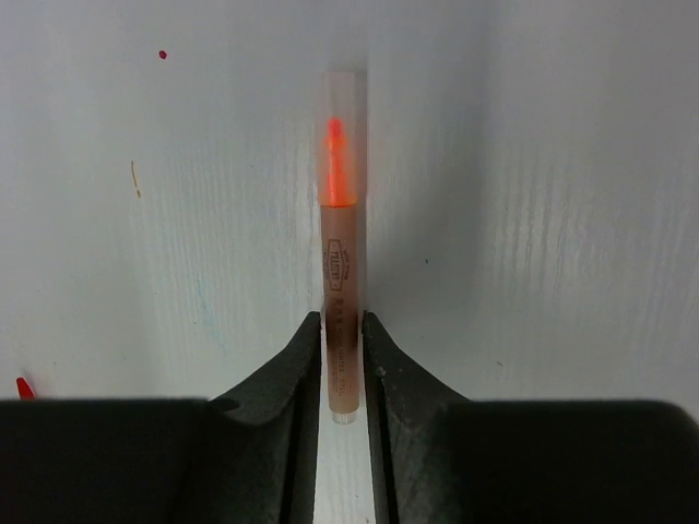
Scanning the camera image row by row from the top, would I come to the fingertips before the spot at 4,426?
Yes.
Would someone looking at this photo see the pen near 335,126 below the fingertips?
No.
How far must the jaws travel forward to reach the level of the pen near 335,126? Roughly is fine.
4 cm.
